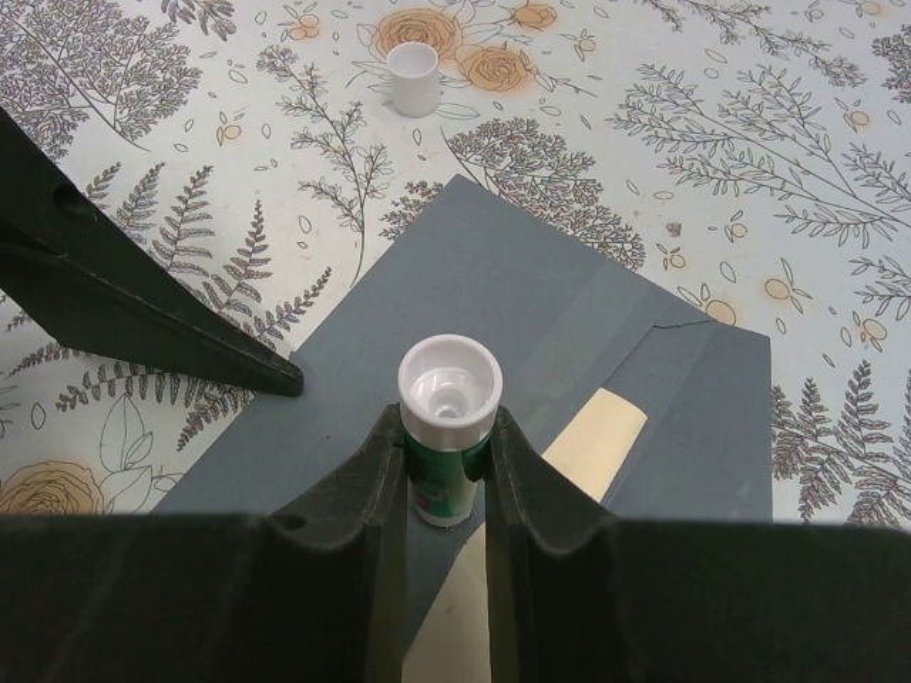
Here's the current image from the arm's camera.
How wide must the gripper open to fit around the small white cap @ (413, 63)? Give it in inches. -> around 0.8 inches
